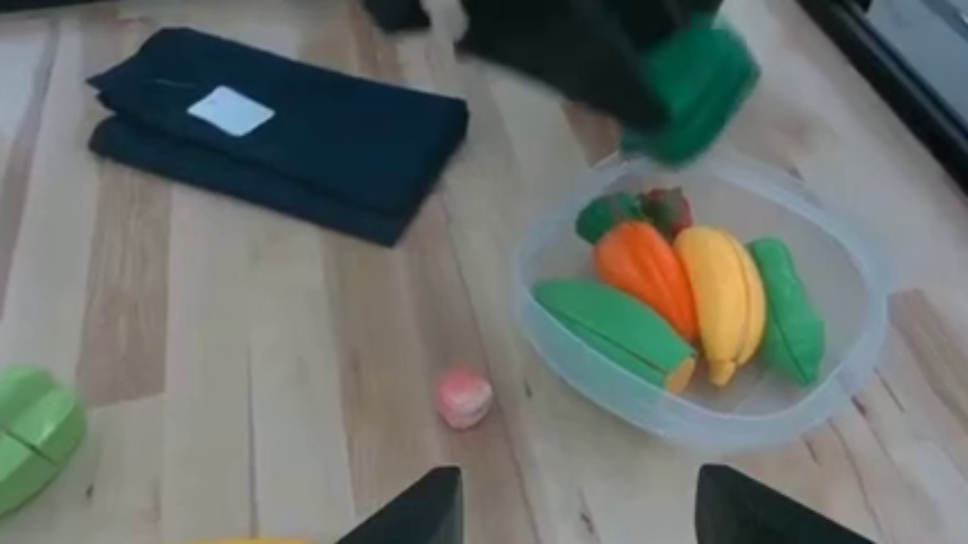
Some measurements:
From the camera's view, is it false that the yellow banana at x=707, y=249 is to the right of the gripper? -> no
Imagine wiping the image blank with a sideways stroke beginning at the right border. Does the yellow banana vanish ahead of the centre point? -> yes
